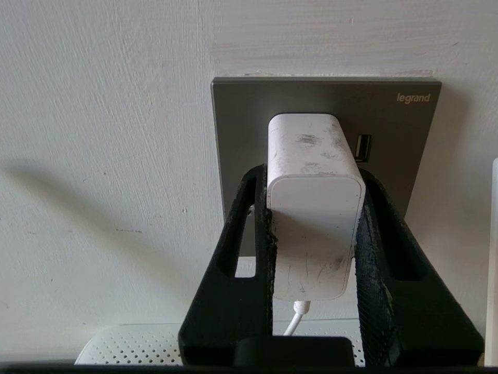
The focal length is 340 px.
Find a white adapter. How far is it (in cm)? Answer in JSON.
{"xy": [313, 207], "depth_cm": 10.4}
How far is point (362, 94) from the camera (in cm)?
13.1
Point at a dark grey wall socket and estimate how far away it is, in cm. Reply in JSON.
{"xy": [404, 130], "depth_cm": 14.0}
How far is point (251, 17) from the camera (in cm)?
12.1
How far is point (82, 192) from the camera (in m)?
0.157
